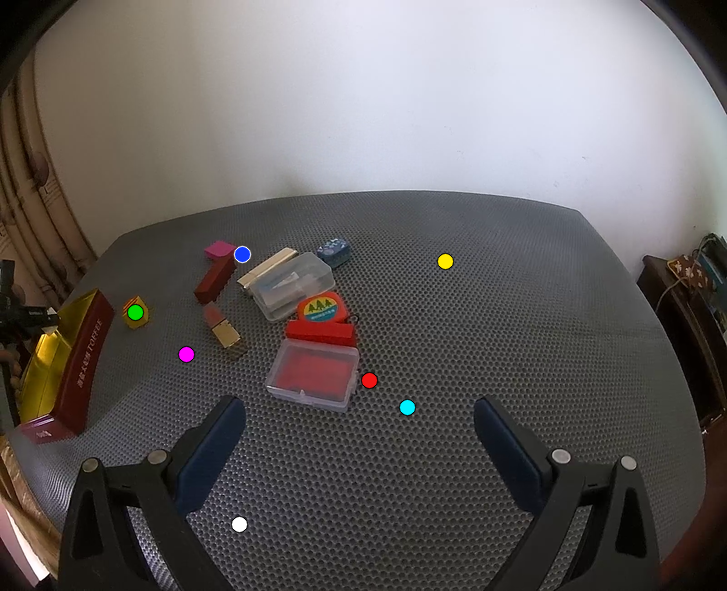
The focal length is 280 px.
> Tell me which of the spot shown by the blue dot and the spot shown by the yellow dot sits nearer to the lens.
It looks like the spot shown by the yellow dot is nearer.
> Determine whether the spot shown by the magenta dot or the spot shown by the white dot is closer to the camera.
Should be the spot shown by the white dot.
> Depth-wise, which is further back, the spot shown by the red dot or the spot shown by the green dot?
The spot shown by the green dot is more distant.
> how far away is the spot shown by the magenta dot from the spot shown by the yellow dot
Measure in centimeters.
Around 31.5cm.
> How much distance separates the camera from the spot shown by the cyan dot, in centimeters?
The camera is 20.9cm from the spot shown by the cyan dot.
